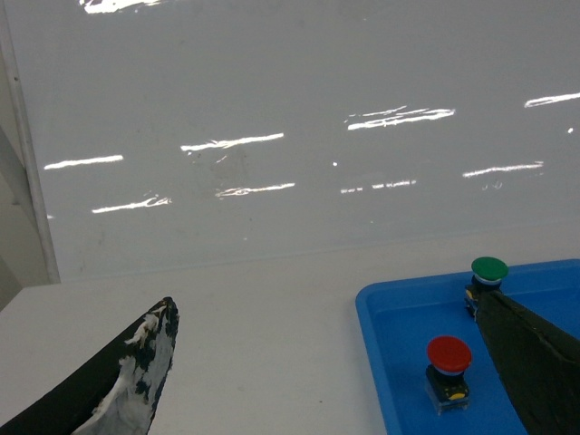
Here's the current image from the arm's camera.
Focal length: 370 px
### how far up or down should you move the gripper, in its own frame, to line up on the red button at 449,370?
down 7.8 inches

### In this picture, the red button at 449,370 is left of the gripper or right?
right

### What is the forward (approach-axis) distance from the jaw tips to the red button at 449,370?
5.2 inches

